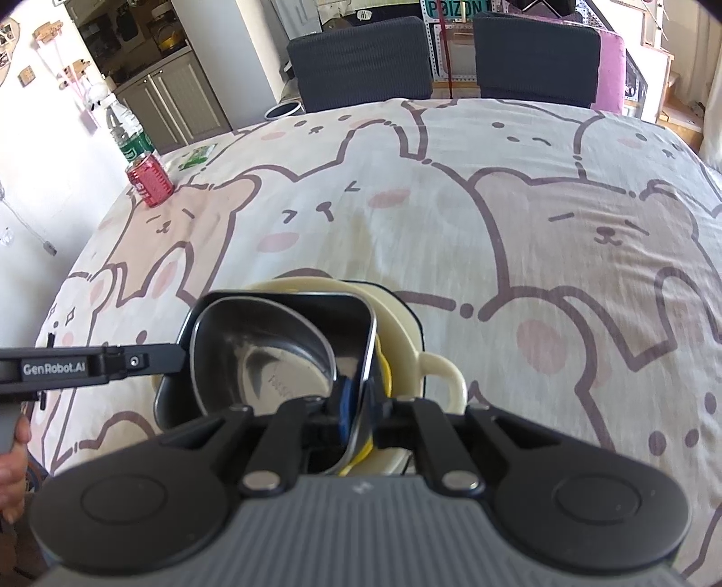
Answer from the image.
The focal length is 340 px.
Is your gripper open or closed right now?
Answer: Your gripper is partly open, with a gap between its two black fingers.
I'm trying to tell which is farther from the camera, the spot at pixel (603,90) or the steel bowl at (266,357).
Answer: The spot at pixel (603,90).
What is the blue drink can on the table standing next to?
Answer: The can is red, not blue, and it stands next to a clear bottle with a green label.
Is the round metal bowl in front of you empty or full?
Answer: The round metal bowl is empty.
